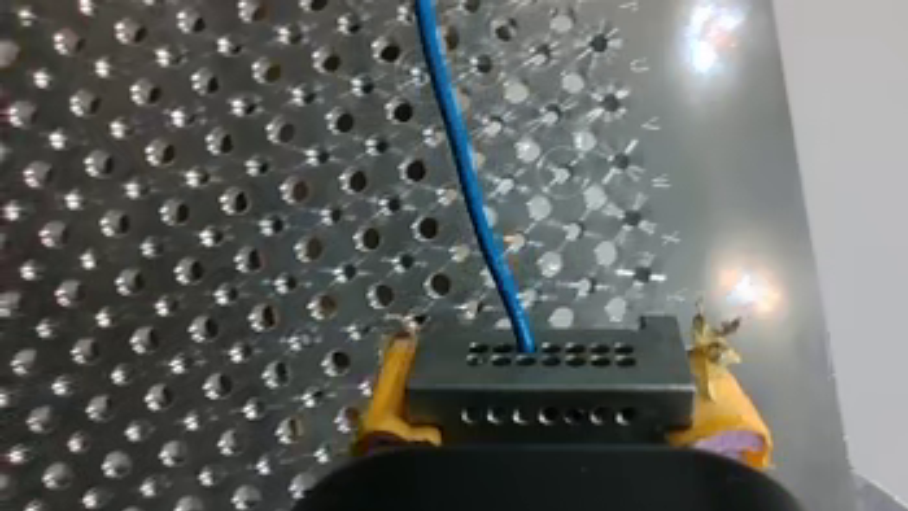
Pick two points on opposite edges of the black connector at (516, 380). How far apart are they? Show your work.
Actual span: about 4.1 cm
Edge pixels: (408, 380), (691, 380)
Apparent span = 691 - 408 = 283 px
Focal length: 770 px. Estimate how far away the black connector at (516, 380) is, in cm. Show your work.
Distance from the camera = focal length * actual span / apparent span = 770 * 4.1 / 283 = 11.2 cm
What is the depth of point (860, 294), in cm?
29.5
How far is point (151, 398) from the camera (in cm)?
26.8
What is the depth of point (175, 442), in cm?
27.0
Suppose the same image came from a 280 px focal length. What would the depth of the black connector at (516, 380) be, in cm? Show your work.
Distance from the camera = focal length * actual span / apparent span = 280 * 4.1 / 283 = 4.1 cm
